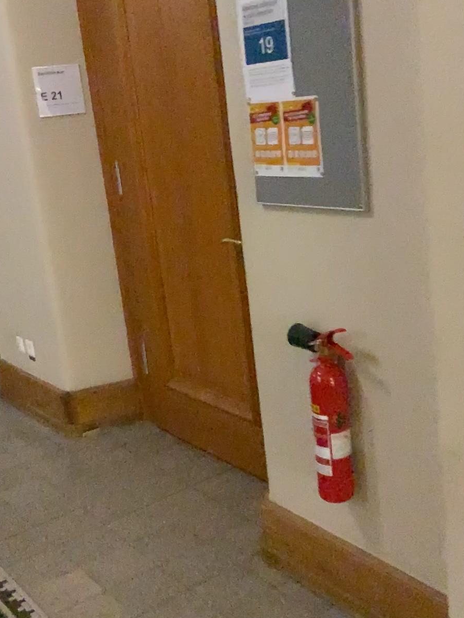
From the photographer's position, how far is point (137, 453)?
375cm

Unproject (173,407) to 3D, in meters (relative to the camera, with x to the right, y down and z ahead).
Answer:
(-0.28, 0.46, 3.86)

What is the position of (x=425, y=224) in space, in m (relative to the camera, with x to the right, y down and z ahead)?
(0.43, -0.19, 1.82)

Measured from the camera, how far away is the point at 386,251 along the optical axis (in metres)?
2.06

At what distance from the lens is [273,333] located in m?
2.53

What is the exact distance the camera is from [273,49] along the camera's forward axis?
7.21ft

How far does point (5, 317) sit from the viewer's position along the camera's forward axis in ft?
14.9

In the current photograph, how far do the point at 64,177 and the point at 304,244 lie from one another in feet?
6.06

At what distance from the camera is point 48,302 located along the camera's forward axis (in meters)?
3.98

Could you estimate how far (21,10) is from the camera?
141 inches

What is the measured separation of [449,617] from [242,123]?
1.43 meters

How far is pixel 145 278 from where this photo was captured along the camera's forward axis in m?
3.84

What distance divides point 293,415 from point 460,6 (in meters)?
1.35

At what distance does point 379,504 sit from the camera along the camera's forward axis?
91.8 inches

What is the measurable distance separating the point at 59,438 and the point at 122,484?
676 millimetres

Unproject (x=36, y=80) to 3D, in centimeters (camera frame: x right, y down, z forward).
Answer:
(-87, -102, 367)
